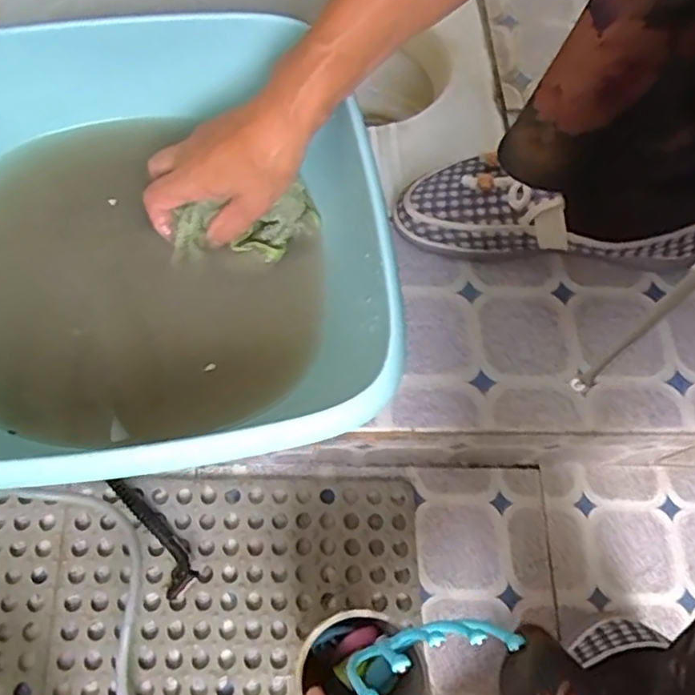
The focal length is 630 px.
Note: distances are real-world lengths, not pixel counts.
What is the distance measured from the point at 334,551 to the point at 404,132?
14.84 inches

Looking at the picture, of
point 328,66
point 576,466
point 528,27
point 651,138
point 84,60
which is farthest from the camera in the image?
point 528,27

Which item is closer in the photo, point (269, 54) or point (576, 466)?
point (269, 54)

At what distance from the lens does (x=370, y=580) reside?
1.715ft

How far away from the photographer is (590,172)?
364mm

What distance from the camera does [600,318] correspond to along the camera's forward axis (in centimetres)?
51.5

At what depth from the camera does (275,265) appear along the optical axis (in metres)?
0.471

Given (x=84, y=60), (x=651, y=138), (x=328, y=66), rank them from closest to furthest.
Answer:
1. (x=651, y=138)
2. (x=328, y=66)
3. (x=84, y=60)

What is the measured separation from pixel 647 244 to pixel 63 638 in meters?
0.532

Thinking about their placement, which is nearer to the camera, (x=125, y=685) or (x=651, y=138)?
(x=651, y=138)

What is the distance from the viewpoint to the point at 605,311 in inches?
20.34

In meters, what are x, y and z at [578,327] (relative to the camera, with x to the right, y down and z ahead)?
(0.180, -0.016, 0.512)

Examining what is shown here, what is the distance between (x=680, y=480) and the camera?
593 mm

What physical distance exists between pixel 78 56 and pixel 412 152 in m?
0.300

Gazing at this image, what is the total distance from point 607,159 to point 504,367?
0.593 ft

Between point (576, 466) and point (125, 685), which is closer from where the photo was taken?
point (125, 685)

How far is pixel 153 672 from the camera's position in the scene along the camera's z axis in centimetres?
47.6

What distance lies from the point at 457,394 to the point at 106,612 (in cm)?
31.8

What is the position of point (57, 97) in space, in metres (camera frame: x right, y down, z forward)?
(-0.225, -0.195, 0.469)

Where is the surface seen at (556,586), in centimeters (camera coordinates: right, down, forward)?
(17.2, 19.8, 54.7)

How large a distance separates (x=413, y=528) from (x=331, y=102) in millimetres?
343

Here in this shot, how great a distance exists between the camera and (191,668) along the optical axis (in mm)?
481

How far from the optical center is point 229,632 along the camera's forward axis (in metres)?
0.493
